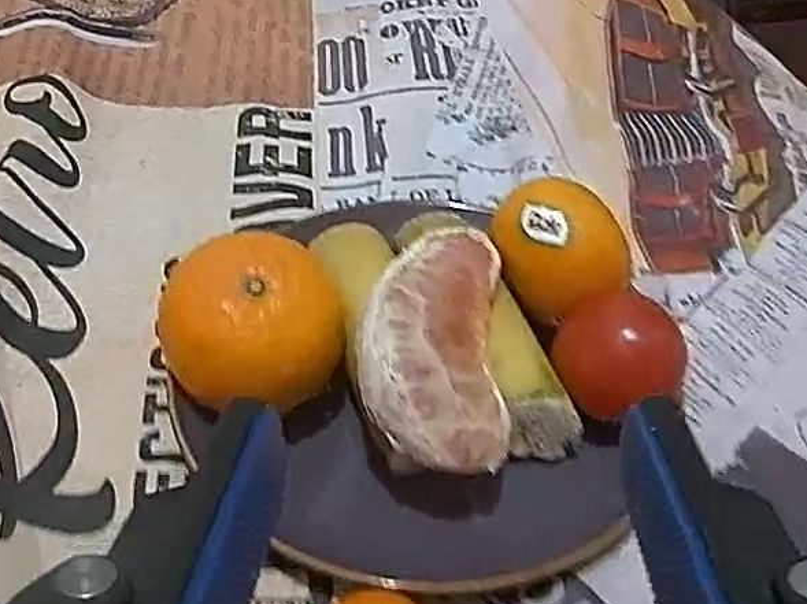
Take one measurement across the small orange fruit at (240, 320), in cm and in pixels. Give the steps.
Real size ≈ 6.5 cm
Edge pixels: (156, 320), (343, 320)
Apparent size = 343 − 156 = 187 px
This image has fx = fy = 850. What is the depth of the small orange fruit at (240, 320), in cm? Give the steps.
Depth = focal length × real size ÷ apparent size = 850 × 6.5 ÷ 187 = 29.5 cm
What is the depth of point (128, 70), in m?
0.477
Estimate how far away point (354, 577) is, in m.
0.240
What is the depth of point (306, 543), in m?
0.252
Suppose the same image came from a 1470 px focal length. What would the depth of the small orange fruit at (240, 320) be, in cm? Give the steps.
Depth = focal length × real size ÷ apparent size = 1470 × 6.5 ÷ 187 = 51.1 cm
